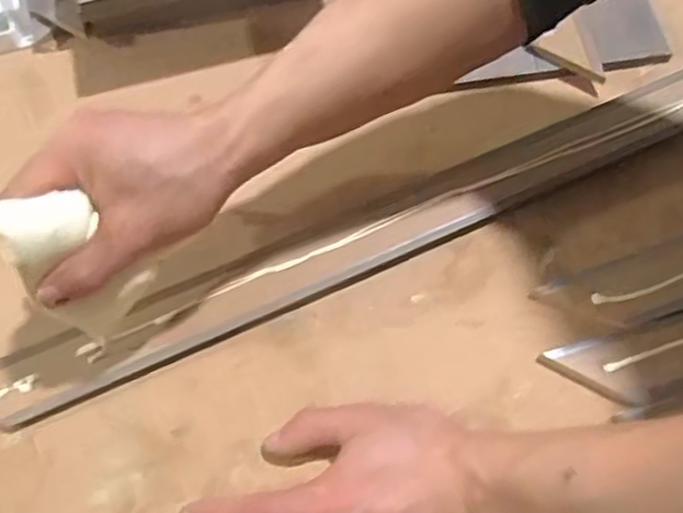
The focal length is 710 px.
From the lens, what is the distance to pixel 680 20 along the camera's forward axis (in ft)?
1.752

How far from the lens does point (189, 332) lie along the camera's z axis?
1.464 feet

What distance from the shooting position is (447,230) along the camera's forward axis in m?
0.465

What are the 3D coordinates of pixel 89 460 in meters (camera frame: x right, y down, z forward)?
(-0.147, 0.119, 0.419)

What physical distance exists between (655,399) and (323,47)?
0.890ft

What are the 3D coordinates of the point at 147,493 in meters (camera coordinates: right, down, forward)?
(-0.110, 0.135, 0.409)

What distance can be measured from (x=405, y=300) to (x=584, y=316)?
4.41 inches

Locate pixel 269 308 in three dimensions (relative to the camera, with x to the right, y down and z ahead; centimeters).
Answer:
(-4.6, 3.3, 45.1)

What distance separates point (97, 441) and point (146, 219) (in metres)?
0.146

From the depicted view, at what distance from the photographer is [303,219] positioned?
0.485 metres

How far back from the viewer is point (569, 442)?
1.048ft

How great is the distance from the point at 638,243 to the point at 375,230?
0.557 ft

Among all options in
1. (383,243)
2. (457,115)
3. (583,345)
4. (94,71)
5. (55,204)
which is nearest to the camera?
(55,204)

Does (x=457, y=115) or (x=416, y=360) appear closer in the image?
(x=416, y=360)

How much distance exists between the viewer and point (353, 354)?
440 mm

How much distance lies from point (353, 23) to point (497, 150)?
6.50 inches

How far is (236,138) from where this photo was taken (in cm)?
37.2

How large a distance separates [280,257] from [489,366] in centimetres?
15.1

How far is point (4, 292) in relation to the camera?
1.562ft

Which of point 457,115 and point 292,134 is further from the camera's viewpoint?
point 457,115

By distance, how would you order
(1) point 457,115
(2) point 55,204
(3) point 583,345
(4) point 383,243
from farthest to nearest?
(1) point 457,115 → (4) point 383,243 → (3) point 583,345 → (2) point 55,204

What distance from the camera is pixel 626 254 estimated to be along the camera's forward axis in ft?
1.461
